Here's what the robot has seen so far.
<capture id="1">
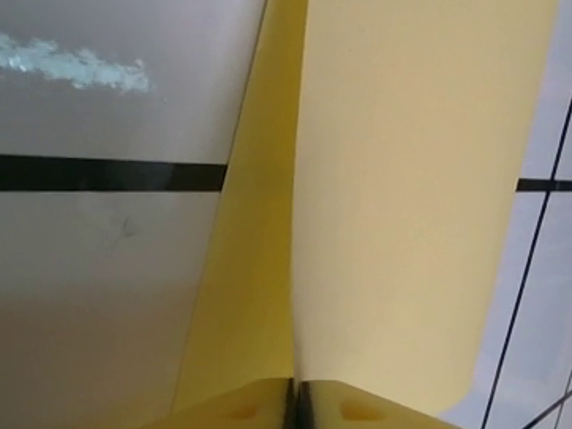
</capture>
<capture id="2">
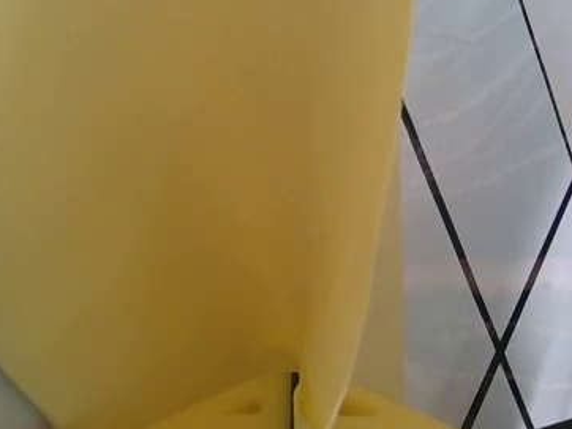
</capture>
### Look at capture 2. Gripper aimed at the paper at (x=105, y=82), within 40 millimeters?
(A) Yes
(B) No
(B)

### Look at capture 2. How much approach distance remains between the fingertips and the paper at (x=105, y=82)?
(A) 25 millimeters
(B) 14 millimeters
(B)

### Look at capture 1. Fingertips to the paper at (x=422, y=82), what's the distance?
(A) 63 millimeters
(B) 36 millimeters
(A)

